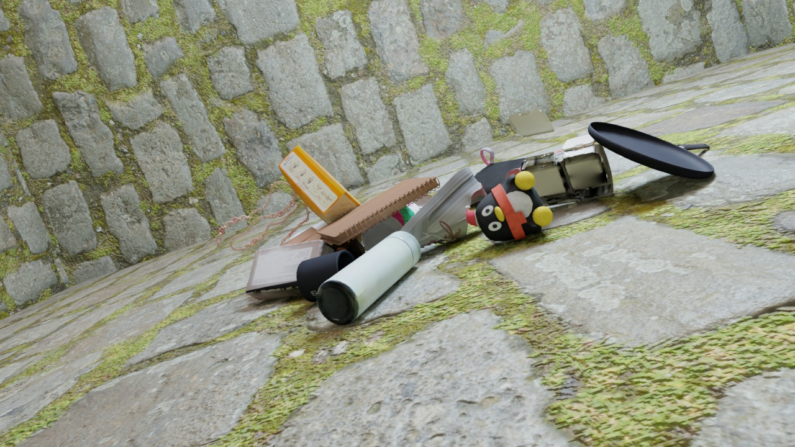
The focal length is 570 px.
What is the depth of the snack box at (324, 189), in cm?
119.0
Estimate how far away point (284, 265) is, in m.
1.019
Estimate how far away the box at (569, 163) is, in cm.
98.5
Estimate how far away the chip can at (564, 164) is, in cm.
121.5
